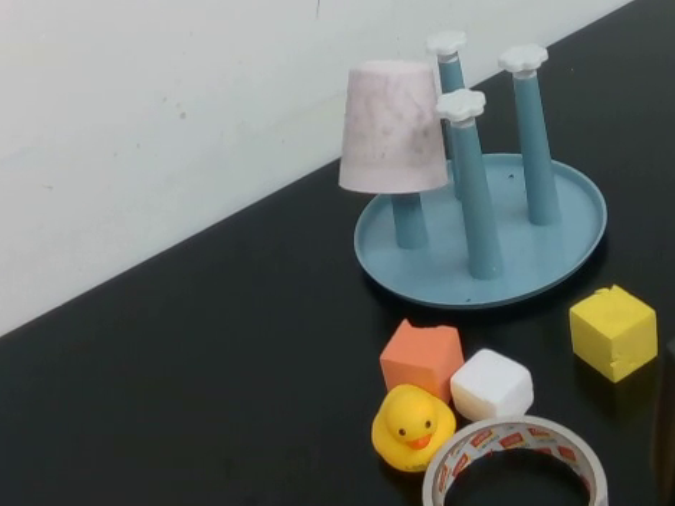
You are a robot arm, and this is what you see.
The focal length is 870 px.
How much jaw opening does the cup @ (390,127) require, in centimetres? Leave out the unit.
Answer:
6.7
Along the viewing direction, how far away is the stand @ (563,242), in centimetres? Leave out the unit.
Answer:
64.1
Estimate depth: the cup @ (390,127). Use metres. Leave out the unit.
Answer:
0.588
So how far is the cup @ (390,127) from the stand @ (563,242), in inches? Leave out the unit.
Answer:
6.3
